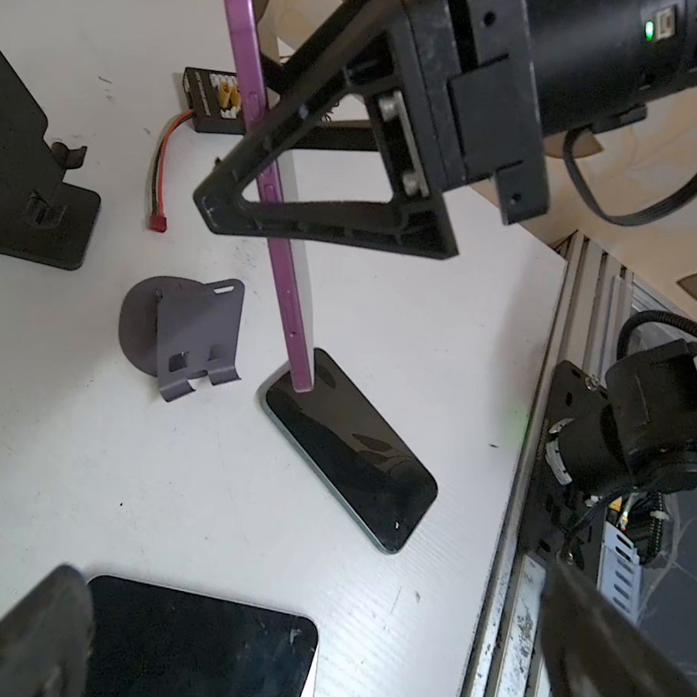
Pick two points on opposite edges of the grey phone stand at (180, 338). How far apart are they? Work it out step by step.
Physical span ~ 9.1 cm
Endpoints: (118, 336), (238, 341)
Apparent span = sqrt((238 - 118)**2 + (341 - 336)**2) = 120 px
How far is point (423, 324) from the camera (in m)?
0.49
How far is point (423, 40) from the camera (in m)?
0.12
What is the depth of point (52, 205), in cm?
35.3
